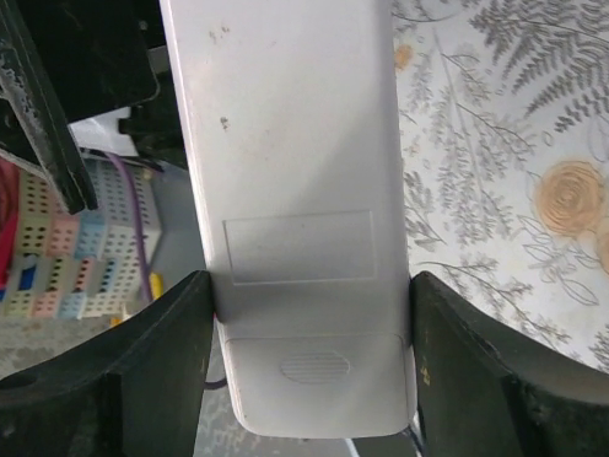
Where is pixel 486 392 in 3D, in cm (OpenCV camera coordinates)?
(2.7, 2.5, 7.9)

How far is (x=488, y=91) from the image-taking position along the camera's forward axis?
0.320 m

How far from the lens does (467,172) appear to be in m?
0.331

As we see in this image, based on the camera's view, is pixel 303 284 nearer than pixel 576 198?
Yes

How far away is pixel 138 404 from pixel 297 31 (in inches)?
3.23

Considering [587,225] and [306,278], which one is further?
[587,225]

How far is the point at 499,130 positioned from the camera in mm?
313

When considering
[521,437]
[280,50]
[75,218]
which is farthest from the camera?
[75,218]

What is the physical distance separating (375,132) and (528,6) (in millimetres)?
237

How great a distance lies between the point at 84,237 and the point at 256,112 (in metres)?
0.699

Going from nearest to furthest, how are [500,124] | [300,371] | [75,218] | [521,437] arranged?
[521,437]
[300,371]
[500,124]
[75,218]

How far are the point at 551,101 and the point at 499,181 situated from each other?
5.3 cm

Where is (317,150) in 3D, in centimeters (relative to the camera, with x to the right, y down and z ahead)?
(0.3, -1.8, 12.4)

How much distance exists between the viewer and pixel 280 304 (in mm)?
139

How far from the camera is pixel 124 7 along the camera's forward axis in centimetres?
18.4

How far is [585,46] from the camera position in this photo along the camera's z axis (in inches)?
10.64

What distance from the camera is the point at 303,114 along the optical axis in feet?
0.400

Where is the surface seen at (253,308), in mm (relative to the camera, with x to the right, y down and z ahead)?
(-13, 21, 141)

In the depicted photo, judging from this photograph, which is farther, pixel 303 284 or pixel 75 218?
pixel 75 218

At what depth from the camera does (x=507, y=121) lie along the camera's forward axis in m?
0.308

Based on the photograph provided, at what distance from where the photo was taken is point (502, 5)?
316 millimetres

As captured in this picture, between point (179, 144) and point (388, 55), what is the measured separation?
0.346 m

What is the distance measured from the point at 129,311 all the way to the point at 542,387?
83.7 cm
